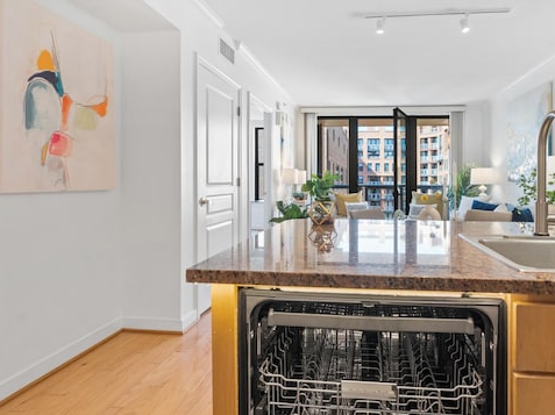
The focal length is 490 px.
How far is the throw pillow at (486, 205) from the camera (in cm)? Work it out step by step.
Endpoints: (471, 203), (496, 208)
Actual size ≈ 28.8 cm
Apparent size = √((496 − 471)² + (208 − 203)²) = 25 px
Distance from the camera = focal length × actual size / apparent size = 490 × 28.8 / 25 = 564.5 cm
